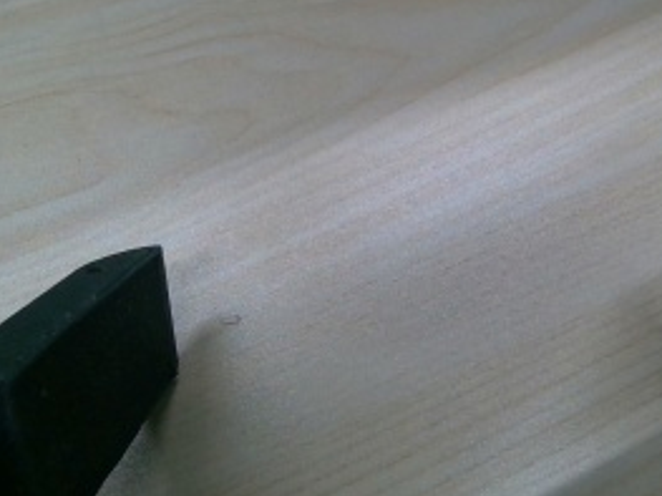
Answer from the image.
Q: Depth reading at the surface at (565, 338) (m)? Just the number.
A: 0.115
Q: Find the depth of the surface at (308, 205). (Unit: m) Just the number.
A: 0.132
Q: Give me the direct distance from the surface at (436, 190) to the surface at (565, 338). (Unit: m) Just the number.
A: 0.046
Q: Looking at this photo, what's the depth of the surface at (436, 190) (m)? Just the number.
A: 0.133
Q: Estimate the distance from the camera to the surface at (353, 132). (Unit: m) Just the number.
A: 0.143
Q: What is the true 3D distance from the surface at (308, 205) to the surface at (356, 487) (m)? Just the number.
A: 0.063
